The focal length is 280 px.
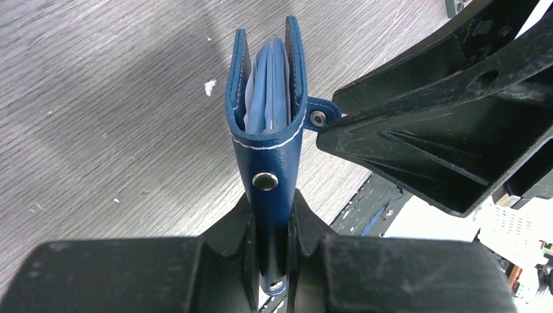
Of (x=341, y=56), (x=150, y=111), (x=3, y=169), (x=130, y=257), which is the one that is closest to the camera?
(x=130, y=257)

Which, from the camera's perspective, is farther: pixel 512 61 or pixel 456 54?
pixel 456 54

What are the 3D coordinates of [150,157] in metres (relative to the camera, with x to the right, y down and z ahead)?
(-0.071, 0.000, 0.159)

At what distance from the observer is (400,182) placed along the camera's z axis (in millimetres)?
141

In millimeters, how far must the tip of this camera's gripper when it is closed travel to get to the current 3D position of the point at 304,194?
111

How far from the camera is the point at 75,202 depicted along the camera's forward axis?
0.462ft

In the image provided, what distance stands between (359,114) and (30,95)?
0.481 ft

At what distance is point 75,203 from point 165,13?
108 millimetres

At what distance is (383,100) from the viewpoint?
16.7cm

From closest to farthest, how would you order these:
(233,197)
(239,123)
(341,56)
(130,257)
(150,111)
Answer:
(130,257) → (239,123) → (150,111) → (233,197) → (341,56)

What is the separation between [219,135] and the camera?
0.603 ft

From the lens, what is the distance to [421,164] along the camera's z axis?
0.457 feet

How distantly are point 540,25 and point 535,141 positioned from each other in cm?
3.8

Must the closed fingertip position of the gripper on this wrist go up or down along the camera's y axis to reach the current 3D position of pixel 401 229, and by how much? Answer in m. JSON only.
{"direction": "down", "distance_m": 0.088}

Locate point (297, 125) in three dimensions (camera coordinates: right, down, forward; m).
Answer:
(0.005, -0.008, 0.072)

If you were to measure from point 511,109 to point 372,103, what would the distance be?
0.074 meters

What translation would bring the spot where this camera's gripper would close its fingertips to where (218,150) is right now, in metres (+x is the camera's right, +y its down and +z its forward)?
(-0.035, -0.023, 0.037)

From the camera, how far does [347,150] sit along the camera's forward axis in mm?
148

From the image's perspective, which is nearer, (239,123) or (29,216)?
(239,123)

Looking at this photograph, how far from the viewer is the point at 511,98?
9.9 cm

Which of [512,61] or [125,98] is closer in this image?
[512,61]

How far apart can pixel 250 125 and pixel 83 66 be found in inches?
4.08

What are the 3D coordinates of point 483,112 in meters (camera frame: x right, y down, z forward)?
(0.083, -0.018, 0.111)

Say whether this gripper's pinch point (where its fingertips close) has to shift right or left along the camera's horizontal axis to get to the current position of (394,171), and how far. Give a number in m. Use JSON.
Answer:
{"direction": "right", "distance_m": 0.064}

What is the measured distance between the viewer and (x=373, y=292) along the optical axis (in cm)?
3.0

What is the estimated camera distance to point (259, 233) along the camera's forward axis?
0.095 metres

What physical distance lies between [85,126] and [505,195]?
0.662ft
